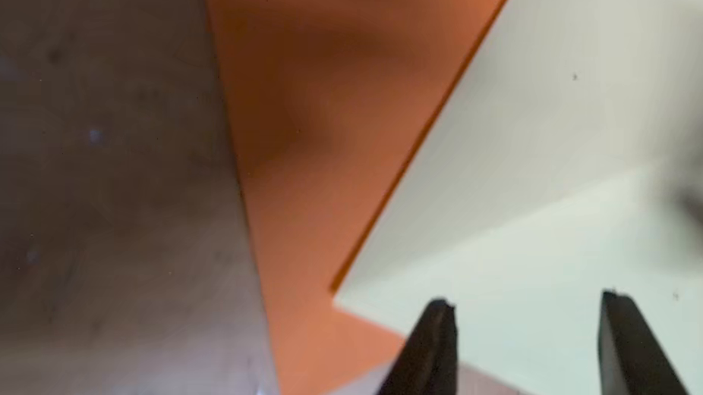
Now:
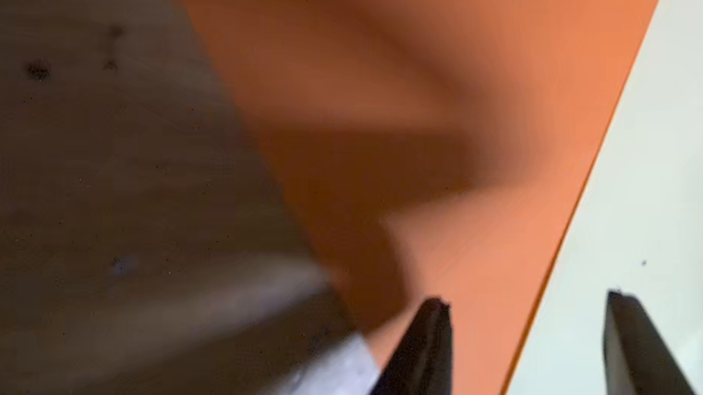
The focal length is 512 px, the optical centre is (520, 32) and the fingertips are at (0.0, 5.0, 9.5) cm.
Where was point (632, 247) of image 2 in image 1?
[563, 56]
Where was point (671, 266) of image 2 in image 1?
[602, 90]
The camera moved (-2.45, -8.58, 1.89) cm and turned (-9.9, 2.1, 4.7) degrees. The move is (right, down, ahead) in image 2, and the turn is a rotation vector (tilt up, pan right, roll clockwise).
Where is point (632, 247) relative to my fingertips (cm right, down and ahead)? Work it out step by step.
Match in image 1: (563, 56)
Lens distortion: small
With the camera's turn undone = (563, 56) rotated by (9.9, -2.1, -4.7) degrees = (543, -36)
Disparity in y = -36 − 247 = -283 px
Pixels from centre = -36 − 32 = -68 px
Depth = (focal length × move down − pixels from centre × move ahead) / disparity = (512 × (-8.58) − (-68) × 1.89) / (-283) = (-4392.96 − (-128.52)) / (-283) = -4264.44 / (-283) = 15.1 cm
Right of the camera ≈ 3.3 cm
Down from the camera ≈ 5.9 cm
Offset = (right, down, depth) − fingertips = (3.3, 5.9, 15.1) − (0.0, 5.0, 9.5) = (3.3, 0.9, 5.6) cm
Would the fingertips close on that exact spot? no
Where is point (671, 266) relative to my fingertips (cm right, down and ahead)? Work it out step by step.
Match in image 1: (602, 90)
Lens distortion: small
With the camera's turn undone = (602, 90) rotated by (9.9, -2.1, -4.7) degrees = (583, -5)
Disparity in y = -5 − 266 = -271 px
Pixels from centre = -5 − 32 = -37 px
Depth = (focal length × move down − pixels from centre × move ahead) / disparity = (512 × (-8.58) − (-37) × 1.89) / (-271) = (-4392.96 − (-69.93)) / (-271) = -4323.03 / (-271) = 16.0 cm
Right of the camera ≈ 4.7 cm
Down from the camera ≈ 6.8 cm
Offset = (right, down, depth) − fingertips = (4.7, 6.8, 16.0) − (0.0, 5.0, 9.5) = (4.7, 1.8, 6.5) cm
Would the fingertips close on that exact spot? no
